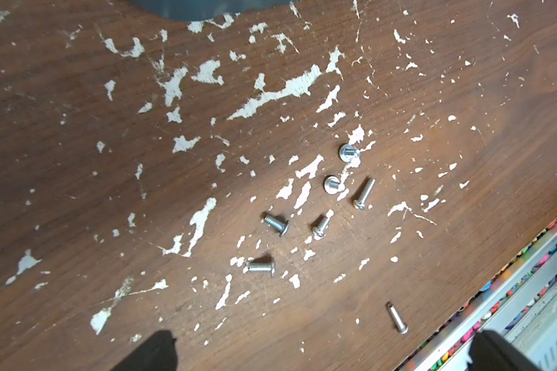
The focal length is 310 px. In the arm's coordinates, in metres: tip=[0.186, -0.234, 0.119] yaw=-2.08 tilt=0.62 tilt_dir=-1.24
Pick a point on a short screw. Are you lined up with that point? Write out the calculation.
Short screw: at (393, 311)
Going straight down, the gripper lands at: (245, 256)
Error right in the picture ≈ 0.113 m
Error up in the picture ≈ -0.054 m
Picture right, in the arm's axes = (cos(yaw), sin(yaw)) = (cos(-2.08), sin(-2.08)) = (-0.487, -0.873)
Picture up, in the arm's axes = (-sin(yaw), cos(yaw)) = (0.873, -0.487)
Move = error right × picture right + error up × picture up = 0.113 × (-0.487, -0.873) + (-0.054) × (0.873, -0.487) = (-0.102, -0.072) m
New position = tip + move = (0.186, -0.234) + (-0.102, -0.072) = (0.084, -0.306) m
Distance to move = √((-0.102)² + (-0.072)²) = 0.125 m
Lined up (within 0.02 m)? 0.125 ≥ 0.02, so no
